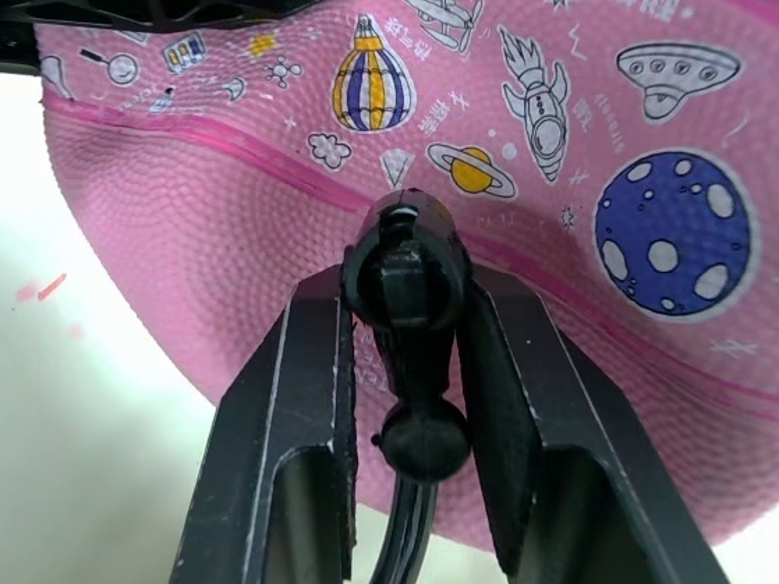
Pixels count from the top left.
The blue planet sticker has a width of 2.4 cm.
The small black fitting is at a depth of 8.2 cm.
